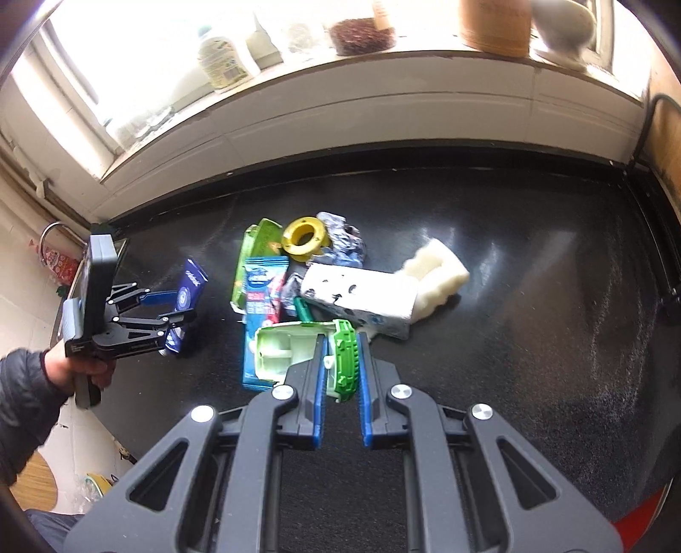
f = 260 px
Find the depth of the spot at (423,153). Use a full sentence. Relative to the camera, the spot at (423,153) sits at a depth of 31.5cm.
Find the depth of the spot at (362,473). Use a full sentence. Relative to the camera, the spot at (362,473) sits at a depth of 19.4cm.
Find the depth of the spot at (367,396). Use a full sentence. Relative to the camera, the spot at (367,396) sits at a depth of 7.7cm.
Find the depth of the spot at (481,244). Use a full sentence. Relative to the camera, the spot at (481,244) sits at a depth of 26.3cm.
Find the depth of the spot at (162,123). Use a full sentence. Relative to the camera, the spot at (162,123) sits at a depth of 32.9cm.
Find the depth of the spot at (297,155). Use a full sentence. Relative to the camera, the spot at (297,155) sits at a depth of 36.2cm.
